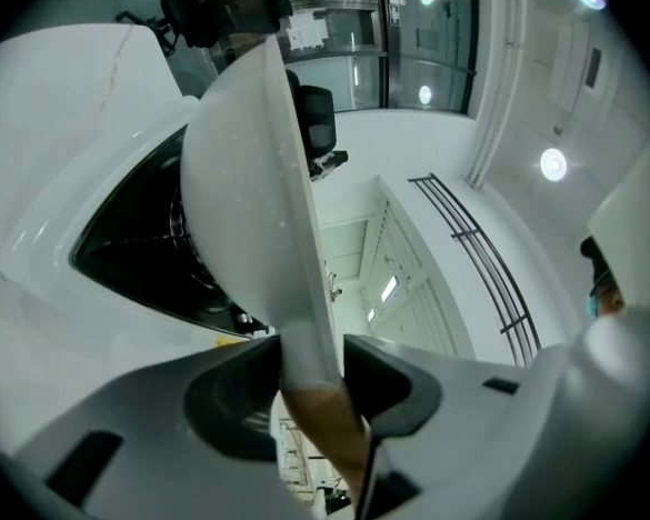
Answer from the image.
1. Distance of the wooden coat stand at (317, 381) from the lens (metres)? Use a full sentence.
No wooden coat stand in view, so I can't say.
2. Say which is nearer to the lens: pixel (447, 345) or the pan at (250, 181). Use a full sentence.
In the depth comparison of pixel (447, 345) and the pan at (250, 181), the closer one is the pan at (250, 181).
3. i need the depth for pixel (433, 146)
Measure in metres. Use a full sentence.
Pixel (433, 146) is at a depth of 2.46 meters.
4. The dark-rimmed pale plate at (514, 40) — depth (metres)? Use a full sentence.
I don't see the dark-rimmed pale plate anywhere in the frame.
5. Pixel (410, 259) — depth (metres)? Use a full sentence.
The image puts pixel (410, 259) at a depth of 2.88 meters.
